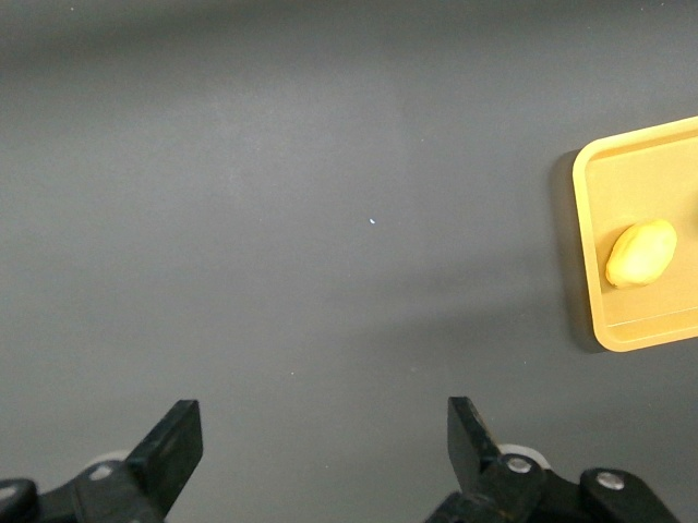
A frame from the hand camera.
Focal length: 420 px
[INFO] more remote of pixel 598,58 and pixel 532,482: pixel 598,58
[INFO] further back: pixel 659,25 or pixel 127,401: pixel 127,401
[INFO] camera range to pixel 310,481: 23.1 in
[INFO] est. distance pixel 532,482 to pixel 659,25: 23.6 in
